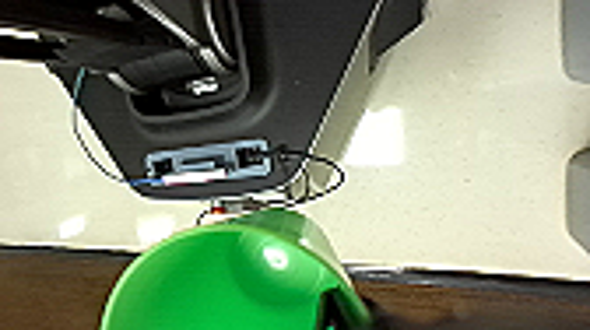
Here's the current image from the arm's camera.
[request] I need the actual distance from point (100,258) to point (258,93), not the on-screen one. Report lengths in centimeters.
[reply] Approximately 98.0 centimeters.
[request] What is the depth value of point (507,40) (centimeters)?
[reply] Approximately 62.0 centimeters.
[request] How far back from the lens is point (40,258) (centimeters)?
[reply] Approximately 113.1 centimeters.
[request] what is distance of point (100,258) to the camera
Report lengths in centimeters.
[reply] Approximately 107.7 centimeters.
